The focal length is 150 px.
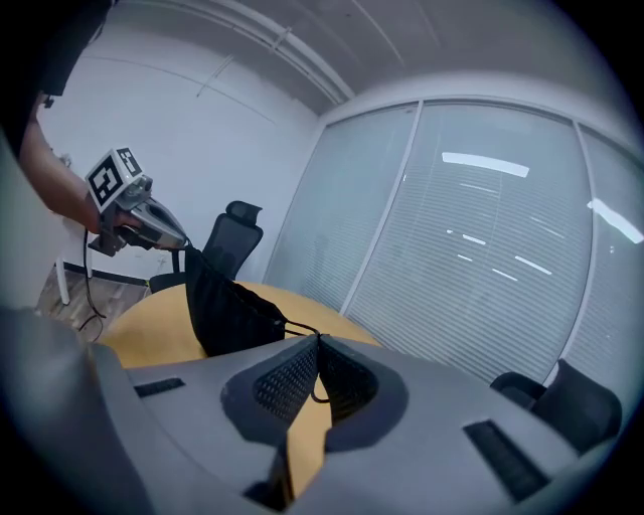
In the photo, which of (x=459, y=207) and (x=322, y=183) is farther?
(x=322, y=183)

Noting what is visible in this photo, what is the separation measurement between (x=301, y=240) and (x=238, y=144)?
3.688 feet

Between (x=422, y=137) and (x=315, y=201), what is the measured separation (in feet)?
3.057

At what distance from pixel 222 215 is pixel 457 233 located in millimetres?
1604

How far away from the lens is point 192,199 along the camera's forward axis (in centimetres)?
107.6

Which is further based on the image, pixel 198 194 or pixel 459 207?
pixel 198 194

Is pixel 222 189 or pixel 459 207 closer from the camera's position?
pixel 459 207

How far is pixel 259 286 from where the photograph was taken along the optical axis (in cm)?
78.6

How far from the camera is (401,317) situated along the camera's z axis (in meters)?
0.658

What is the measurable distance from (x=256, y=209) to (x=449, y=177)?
1.280 m

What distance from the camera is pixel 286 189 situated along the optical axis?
1491 mm

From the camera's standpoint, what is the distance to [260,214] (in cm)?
145.4

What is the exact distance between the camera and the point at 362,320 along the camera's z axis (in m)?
0.797

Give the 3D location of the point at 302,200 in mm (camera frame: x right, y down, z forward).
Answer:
(-195, -575, 1409)

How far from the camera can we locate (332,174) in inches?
46.79

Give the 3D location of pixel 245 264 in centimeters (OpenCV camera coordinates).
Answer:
(-83.5, 4.5, 153.4)

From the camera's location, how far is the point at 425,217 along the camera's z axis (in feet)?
2.160

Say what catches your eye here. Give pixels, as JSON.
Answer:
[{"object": "thin black drawstring", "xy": [305, 326]}]
